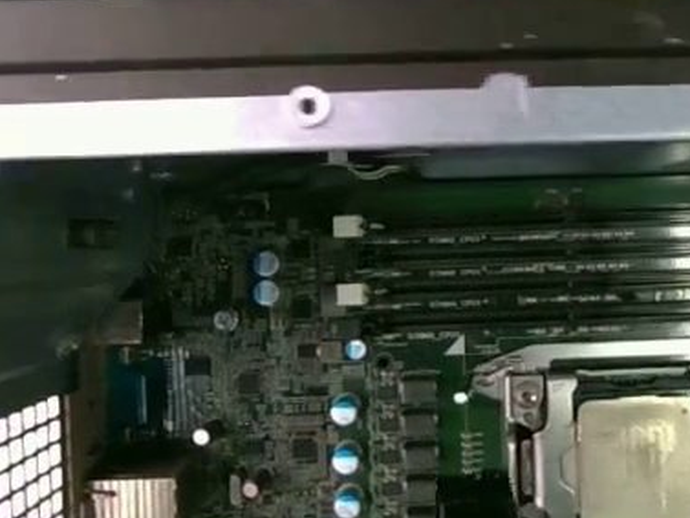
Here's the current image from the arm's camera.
Along the camera's viewing axis, the surface at (480,458) is 23.0cm out.
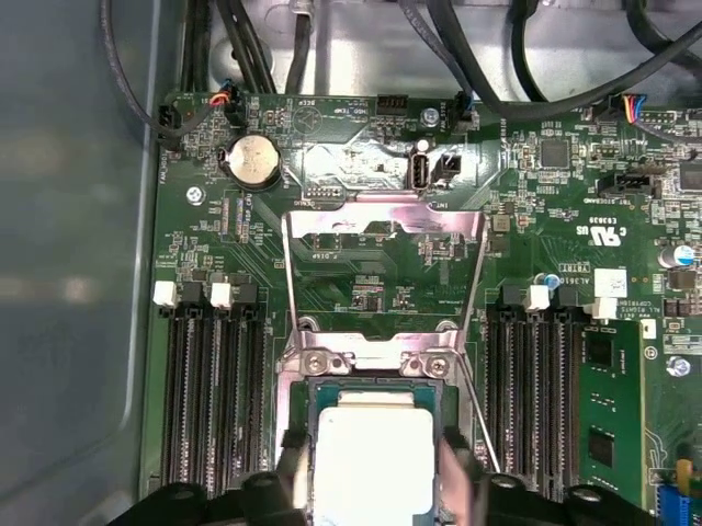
Along the camera's viewing axis, the surface at (43,374) is 11.6cm out.
